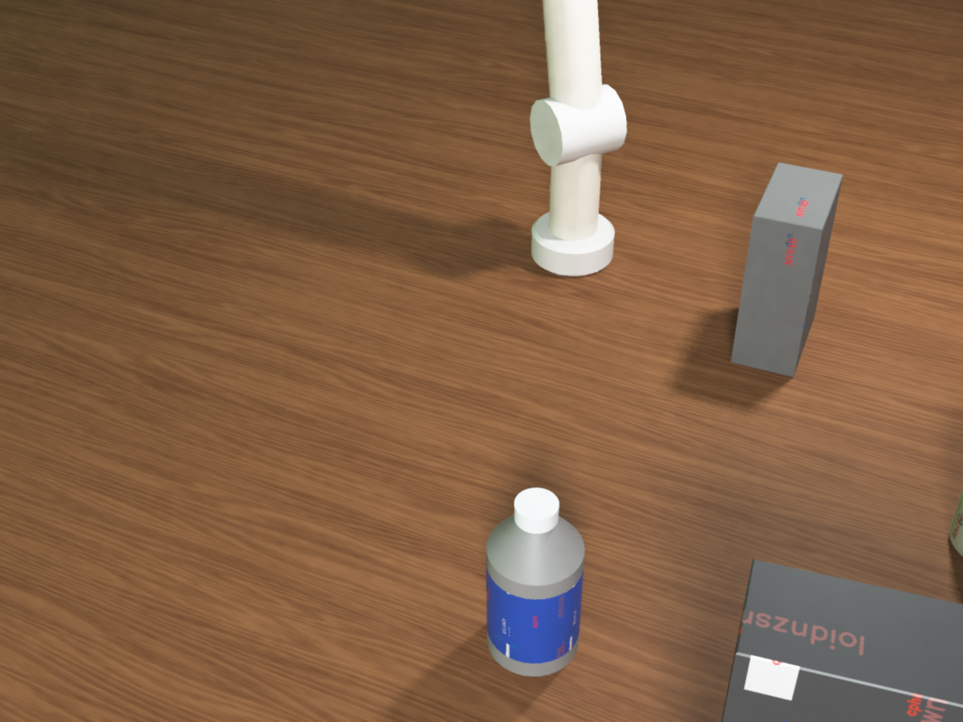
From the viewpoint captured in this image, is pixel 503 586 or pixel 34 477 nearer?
pixel 503 586

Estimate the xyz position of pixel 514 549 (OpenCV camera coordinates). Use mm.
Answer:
(22, 127, 821)

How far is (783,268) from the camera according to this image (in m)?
1.07

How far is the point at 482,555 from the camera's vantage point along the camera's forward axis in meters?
0.97

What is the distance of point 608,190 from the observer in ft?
4.61

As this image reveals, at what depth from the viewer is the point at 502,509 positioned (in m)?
1.01

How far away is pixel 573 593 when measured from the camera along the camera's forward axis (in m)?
0.84

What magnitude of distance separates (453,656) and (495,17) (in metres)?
1.15

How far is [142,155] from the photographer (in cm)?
147.9

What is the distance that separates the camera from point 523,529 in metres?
0.81

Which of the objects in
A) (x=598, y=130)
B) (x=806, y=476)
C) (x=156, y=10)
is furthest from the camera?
(x=156, y=10)

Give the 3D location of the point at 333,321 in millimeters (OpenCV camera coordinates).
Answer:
(-147, -40, 1214)

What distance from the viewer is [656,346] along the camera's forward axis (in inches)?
46.36

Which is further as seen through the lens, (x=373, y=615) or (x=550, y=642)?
(x=373, y=615)

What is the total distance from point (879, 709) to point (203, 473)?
65.9 centimetres

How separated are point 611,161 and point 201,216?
19.06 inches

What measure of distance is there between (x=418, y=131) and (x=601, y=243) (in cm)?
37.1

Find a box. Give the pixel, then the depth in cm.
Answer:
[785,267], 107.3 cm
